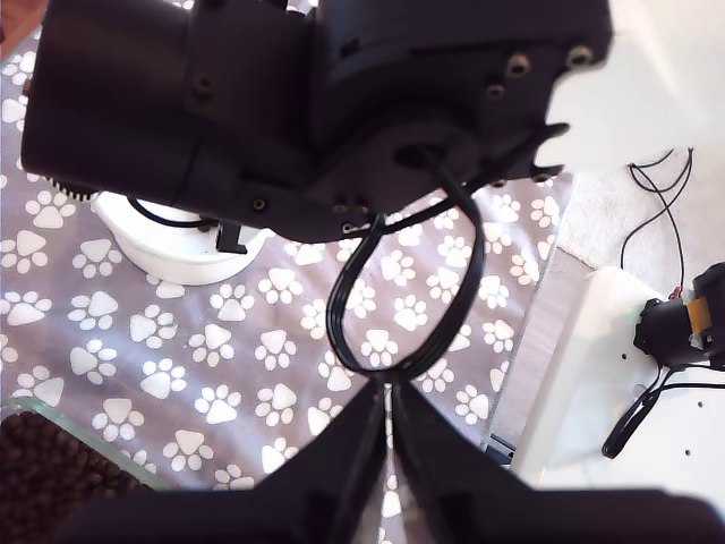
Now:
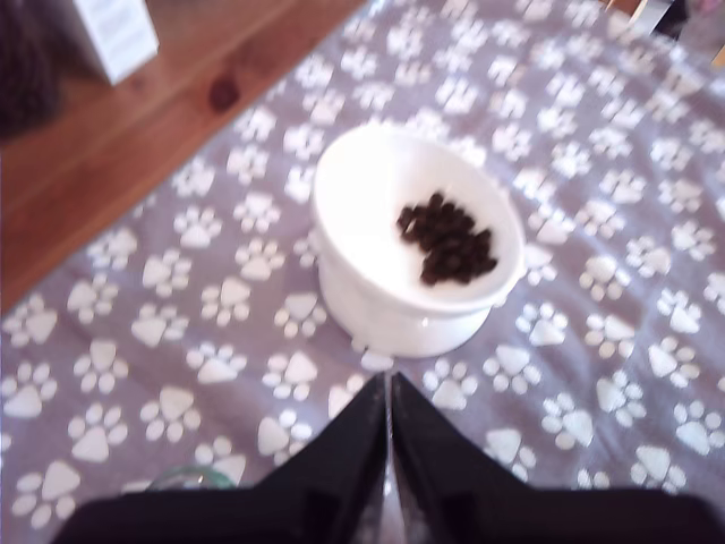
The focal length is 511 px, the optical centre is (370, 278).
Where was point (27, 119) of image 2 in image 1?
out of view
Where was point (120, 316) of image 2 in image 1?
out of view
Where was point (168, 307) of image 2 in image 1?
out of view
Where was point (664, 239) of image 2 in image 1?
hidden
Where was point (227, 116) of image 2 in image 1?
out of view
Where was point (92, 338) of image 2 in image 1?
out of view
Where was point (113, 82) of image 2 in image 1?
out of view
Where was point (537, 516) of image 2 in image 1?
on the gripper
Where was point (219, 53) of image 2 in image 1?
out of view
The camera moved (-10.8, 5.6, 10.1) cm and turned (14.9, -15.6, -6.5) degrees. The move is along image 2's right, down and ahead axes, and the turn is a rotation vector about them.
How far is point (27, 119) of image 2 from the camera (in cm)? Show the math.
In image 1: out of view, so can't triangulate
Depth by eye: about 36.8 cm
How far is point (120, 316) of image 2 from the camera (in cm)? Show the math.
In image 1: out of view, so can't triangulate
Depth by eye: about 31.4 cm
